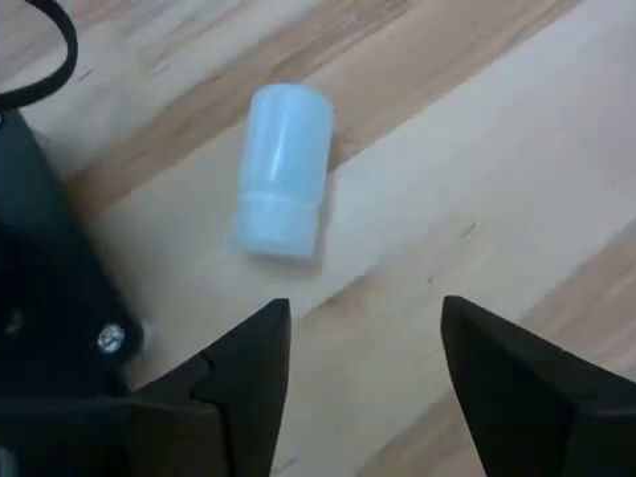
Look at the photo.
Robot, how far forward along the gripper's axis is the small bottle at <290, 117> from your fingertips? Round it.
approximately 8 cm
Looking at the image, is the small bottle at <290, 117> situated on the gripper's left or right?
left
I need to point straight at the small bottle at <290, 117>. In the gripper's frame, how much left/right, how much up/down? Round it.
2 cm left and 4 cm up
